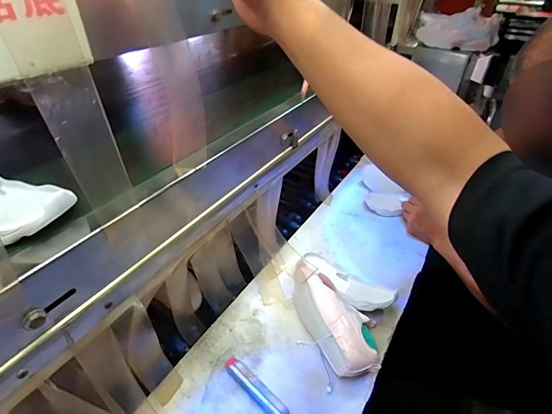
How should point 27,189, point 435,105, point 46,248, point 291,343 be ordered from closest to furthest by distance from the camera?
point 435,105 → point 46,248 → point 27,189 → point 291,343

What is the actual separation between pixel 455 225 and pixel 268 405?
41.4 centimetres

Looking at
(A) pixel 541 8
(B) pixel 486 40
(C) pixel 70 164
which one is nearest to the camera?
(C) pixel 70 164

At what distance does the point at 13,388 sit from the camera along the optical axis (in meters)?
0.355

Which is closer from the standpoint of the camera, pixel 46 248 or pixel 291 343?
pixel 46 248

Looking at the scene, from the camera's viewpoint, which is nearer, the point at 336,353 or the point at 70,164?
the point at 70,164

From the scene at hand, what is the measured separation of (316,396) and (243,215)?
1.069ft

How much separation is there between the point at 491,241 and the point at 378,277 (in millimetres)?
501

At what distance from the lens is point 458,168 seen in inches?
11.00

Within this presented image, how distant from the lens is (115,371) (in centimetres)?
44.2

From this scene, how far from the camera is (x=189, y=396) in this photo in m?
0.544

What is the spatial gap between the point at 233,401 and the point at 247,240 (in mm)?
266

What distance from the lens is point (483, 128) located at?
0.910 ft

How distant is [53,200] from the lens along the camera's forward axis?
0.345 meters

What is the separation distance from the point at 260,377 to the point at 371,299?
243mm

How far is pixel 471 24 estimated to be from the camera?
38.24 inches

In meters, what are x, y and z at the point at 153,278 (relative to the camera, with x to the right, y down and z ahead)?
(-0.171, 0.101, 0.472)

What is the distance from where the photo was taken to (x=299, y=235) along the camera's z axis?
82.9 centimetres

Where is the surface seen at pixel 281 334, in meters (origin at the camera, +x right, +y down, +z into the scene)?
(0.010, 0.237, 0.624)

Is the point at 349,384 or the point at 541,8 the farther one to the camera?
the point at 541,8

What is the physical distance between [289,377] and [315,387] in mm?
46

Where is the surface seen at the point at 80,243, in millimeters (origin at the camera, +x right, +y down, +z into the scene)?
(-214, 40, 369)

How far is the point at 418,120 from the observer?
11.20 inches
